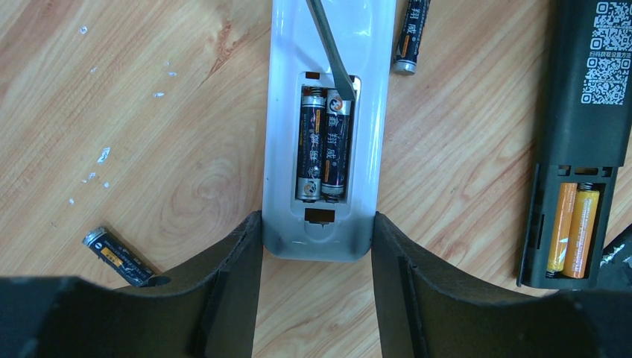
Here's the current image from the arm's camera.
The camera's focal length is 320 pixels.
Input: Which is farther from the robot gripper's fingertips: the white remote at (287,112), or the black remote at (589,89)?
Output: black remote
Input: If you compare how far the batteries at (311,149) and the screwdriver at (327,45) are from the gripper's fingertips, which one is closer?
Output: batteries
